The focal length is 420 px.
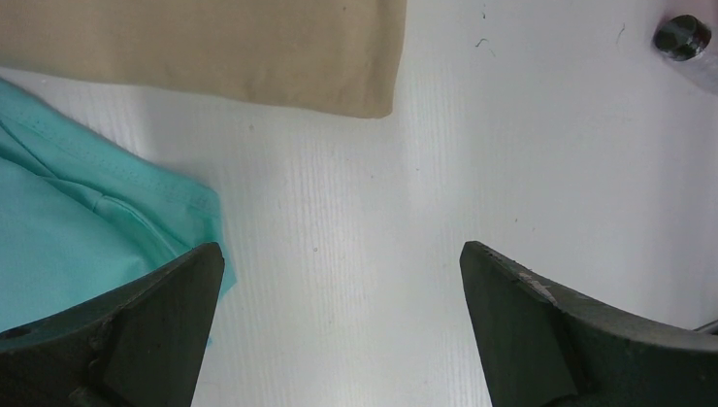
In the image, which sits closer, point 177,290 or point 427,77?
point 177,290

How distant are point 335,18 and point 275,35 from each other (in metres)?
0.034

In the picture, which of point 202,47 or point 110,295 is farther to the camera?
point 202,47

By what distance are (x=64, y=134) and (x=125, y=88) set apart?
0.037 meters

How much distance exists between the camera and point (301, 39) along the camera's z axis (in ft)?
0.729

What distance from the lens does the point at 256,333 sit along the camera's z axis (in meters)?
0.264

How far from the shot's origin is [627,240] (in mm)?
386

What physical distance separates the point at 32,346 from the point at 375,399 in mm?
287

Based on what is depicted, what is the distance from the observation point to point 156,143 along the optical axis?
0.723 feet

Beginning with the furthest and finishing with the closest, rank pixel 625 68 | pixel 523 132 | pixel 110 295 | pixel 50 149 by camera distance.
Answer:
1. pixel 625 68
2. pixel 523 132
3. pixel 50 149
4. pixel 110 295

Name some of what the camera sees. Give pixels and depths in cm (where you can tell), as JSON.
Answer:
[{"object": "tan cloth", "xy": [219, 22], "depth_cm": 20.4}, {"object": "clear black-capped vial", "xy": [704, 50]}, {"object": "teal cloth", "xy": [35, 246], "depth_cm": 18.7}]

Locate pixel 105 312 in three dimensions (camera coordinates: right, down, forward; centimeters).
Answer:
(-5.1, 2.2, 8.3)

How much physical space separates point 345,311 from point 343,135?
118mm

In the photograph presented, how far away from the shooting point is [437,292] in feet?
1.029

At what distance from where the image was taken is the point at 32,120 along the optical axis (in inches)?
7.58

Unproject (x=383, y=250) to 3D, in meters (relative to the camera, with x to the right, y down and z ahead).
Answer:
(0.017, 0.032, 0.288)

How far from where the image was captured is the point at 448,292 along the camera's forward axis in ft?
1.043

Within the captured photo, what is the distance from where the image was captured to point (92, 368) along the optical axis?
0.070 m
